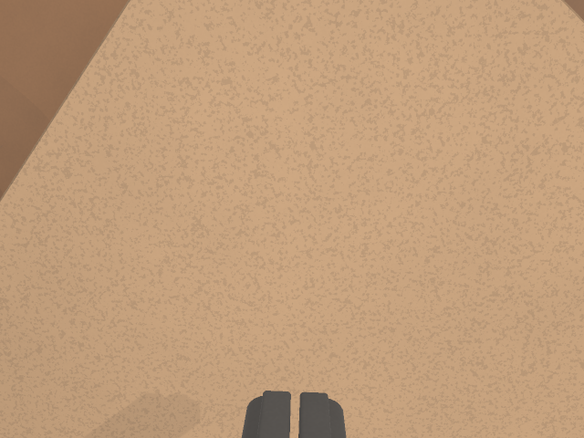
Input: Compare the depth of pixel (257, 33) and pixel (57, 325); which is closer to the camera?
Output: Pixel (257, 33).
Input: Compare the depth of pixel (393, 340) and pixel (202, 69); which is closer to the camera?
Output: Pixel (202, 69).
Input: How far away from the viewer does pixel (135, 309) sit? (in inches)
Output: About 6.0 in.
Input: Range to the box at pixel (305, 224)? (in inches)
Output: About 5.6 in.
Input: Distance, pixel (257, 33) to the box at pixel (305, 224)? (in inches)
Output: About 2.2 in.
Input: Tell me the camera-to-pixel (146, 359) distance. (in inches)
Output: About 6.2 in.
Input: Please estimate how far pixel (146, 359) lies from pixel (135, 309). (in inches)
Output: About 0.7 in.
